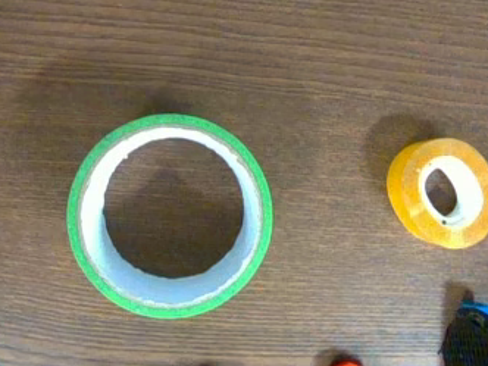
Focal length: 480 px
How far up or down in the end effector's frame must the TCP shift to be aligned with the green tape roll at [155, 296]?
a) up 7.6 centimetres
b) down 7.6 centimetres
b
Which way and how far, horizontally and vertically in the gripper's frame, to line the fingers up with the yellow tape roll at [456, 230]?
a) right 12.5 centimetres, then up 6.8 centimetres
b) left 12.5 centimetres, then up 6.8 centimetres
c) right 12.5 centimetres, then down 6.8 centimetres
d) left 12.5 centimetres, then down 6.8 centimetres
c
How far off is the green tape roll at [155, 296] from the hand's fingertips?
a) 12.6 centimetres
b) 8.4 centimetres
a
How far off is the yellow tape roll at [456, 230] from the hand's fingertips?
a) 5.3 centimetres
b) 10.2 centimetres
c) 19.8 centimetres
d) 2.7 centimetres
c
